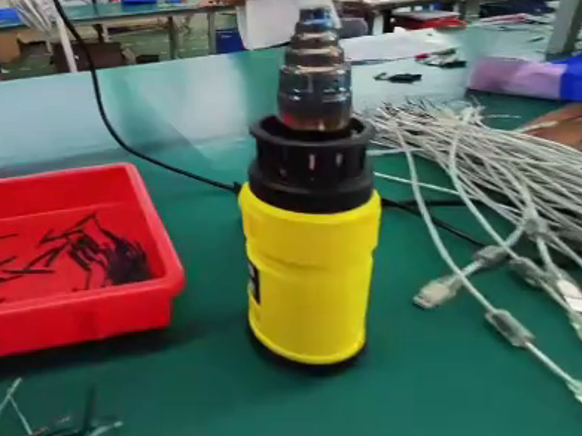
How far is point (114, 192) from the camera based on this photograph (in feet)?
1.661

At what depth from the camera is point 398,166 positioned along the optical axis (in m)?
0.630

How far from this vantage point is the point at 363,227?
0.291 metres

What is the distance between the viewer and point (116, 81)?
6.980ft

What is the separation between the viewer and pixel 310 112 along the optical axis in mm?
250

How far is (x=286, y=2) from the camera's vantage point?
1.422m

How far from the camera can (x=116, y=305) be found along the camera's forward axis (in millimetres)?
331

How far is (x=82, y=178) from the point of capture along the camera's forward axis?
487 mm
